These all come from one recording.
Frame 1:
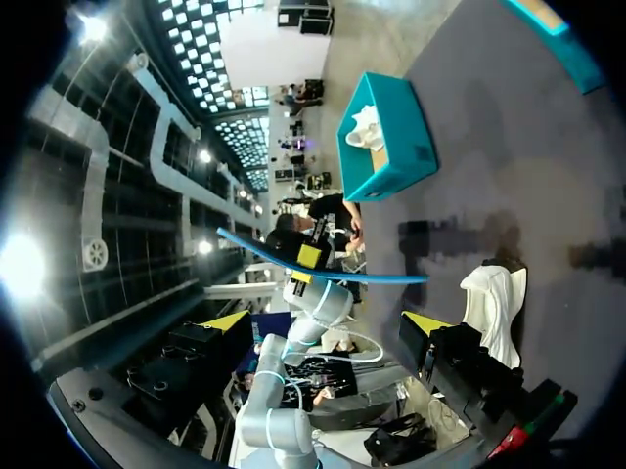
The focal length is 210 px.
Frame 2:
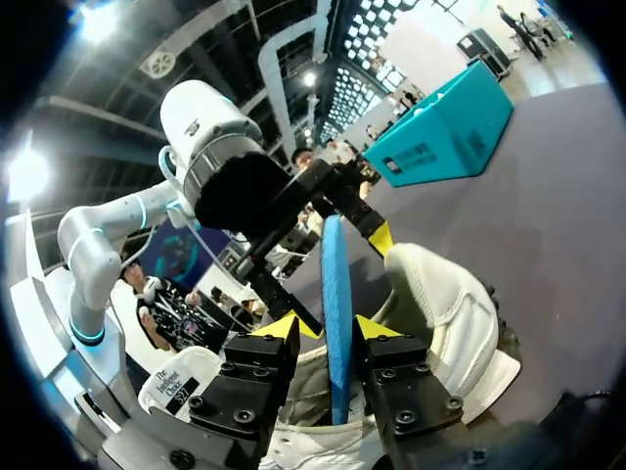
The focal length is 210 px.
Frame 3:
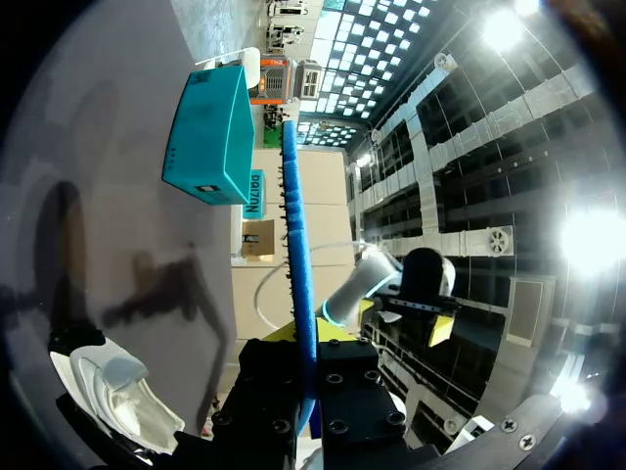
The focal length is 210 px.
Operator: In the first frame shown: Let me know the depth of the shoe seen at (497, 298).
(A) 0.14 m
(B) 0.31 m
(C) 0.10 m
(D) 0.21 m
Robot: D
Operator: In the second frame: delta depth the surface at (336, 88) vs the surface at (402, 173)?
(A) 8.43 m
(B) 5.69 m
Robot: B
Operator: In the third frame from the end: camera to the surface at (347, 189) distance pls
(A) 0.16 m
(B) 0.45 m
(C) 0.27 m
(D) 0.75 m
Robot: D
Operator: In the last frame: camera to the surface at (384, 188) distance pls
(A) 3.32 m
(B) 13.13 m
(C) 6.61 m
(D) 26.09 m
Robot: C
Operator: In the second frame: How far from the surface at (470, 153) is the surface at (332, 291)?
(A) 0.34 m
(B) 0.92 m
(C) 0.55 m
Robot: A
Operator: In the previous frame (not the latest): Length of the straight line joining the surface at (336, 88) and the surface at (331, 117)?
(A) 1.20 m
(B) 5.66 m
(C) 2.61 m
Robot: A
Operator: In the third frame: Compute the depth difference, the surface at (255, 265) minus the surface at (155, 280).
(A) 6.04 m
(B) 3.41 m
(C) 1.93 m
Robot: C
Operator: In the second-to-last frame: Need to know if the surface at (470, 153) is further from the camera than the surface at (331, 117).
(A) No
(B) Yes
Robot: A
